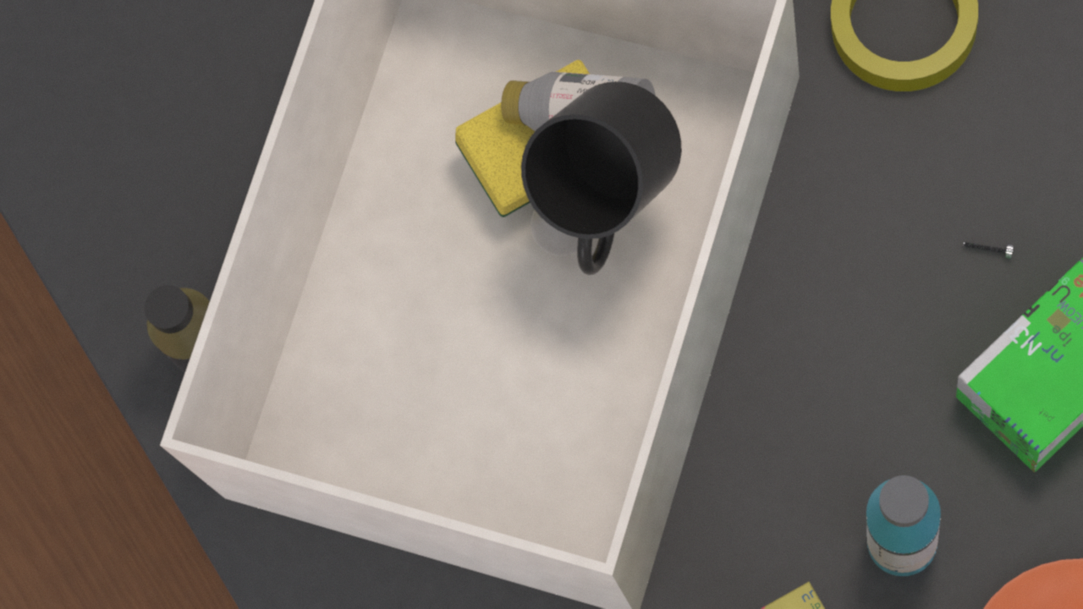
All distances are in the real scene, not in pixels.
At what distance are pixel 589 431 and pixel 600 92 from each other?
0.243 meters

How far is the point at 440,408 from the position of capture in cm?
179.6

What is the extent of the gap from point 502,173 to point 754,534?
300 mm

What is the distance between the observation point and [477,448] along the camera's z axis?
178.5cm

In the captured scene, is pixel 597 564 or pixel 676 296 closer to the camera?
pixel 597 564

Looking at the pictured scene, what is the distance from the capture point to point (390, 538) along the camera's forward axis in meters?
1.736

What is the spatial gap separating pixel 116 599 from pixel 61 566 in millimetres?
64

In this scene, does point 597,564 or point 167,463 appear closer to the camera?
point 597,564

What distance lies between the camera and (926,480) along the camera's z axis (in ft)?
5.720

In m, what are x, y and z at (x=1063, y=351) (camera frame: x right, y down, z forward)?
(0.341, 0.031, 1.695)

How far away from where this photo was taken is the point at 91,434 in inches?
98.65

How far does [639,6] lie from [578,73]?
0.065 metres

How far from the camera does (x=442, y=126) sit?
6.078ft

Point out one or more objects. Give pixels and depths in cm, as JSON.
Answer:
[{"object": "bottle", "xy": [903, 525], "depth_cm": 160.0}]

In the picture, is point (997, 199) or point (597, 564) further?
point (997, 199)

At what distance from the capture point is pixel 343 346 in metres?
1.818

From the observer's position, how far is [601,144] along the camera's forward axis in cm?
172.8

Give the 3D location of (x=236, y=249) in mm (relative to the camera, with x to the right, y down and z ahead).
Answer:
(-196, -36, 1668)
